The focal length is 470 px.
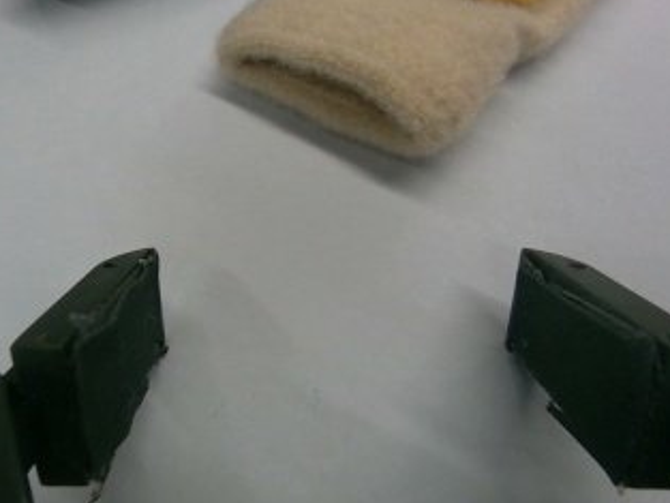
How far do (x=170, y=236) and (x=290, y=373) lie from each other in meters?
0.048

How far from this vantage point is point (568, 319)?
0.254ft

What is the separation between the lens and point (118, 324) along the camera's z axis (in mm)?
68

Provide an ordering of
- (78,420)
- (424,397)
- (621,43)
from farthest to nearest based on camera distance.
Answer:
(621,43) → (424,397) → (78,420)

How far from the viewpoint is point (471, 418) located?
0.104 meters

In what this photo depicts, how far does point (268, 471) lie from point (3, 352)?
0.068 m

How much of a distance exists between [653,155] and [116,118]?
0.520 ft

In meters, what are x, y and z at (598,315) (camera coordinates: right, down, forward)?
(0.038, 0.009, 0.072)

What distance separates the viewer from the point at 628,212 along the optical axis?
0.430 ft

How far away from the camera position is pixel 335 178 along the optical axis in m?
0.130

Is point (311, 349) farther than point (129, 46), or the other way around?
point (129, 46)

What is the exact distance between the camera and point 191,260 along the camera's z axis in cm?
11.6

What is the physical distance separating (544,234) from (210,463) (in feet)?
0.325

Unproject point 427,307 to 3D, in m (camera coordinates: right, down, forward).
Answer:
(0.022, 0.013, 0.115)

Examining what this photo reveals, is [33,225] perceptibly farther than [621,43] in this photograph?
No

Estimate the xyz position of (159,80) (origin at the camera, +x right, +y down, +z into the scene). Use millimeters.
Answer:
(-56, -55, 144)

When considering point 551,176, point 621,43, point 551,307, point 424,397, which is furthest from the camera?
point 621,43

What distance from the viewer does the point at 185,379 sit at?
0.103 m

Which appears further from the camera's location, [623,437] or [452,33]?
[452,33]

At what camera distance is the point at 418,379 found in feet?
0.352

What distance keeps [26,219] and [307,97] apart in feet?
0.273

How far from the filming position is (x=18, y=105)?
0.136 metres

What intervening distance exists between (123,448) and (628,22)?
0.203m
